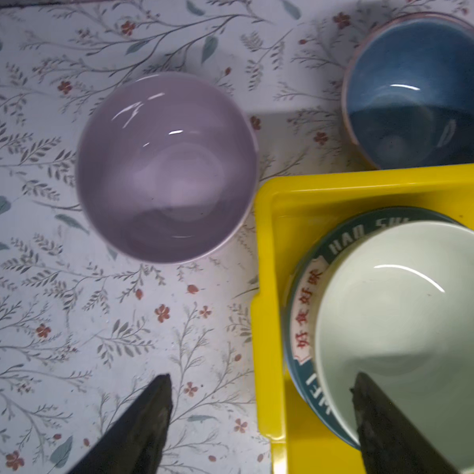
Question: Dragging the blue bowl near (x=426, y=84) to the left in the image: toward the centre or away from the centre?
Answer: toward the centre

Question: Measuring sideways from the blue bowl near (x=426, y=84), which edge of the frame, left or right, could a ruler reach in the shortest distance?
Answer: right

